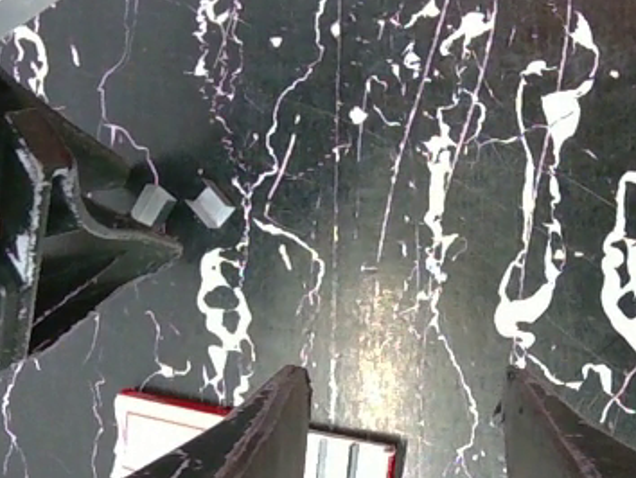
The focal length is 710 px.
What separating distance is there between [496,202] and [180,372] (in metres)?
0.158

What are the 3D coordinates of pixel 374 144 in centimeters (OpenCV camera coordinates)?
(2.3, -3.7, 28.4)

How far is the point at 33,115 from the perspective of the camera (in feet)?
0.669

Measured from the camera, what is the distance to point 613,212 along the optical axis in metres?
0.244

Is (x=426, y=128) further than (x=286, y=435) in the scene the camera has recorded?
Yes

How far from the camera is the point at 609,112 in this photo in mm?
246

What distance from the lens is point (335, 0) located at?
293 millimetres

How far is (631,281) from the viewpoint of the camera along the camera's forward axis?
241 mm

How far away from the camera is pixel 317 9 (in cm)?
29.6

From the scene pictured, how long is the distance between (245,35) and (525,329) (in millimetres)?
169

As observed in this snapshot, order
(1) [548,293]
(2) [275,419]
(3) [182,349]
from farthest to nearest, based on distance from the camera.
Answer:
1. (3) [182,349]
2. (1) [548,293]
3. (2) [275,419]

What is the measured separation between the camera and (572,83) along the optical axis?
9.93 inches

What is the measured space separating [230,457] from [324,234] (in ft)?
0.653

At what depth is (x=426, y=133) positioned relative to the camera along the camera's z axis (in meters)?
0.275

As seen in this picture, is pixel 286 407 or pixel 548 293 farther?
pixel 548 293

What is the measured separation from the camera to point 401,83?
0.280 meters

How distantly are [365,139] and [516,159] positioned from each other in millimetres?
61

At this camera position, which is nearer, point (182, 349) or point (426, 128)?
point (426, 128)

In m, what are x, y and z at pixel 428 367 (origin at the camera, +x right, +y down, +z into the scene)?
(0.043, 0.050, 0.271)

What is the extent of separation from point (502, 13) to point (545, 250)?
0.297 feet

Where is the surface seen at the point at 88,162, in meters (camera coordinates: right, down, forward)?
(-0.091, -0.030, 0.302)

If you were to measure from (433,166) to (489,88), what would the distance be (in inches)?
1.40

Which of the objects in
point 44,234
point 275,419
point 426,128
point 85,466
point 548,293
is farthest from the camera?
point 85,466
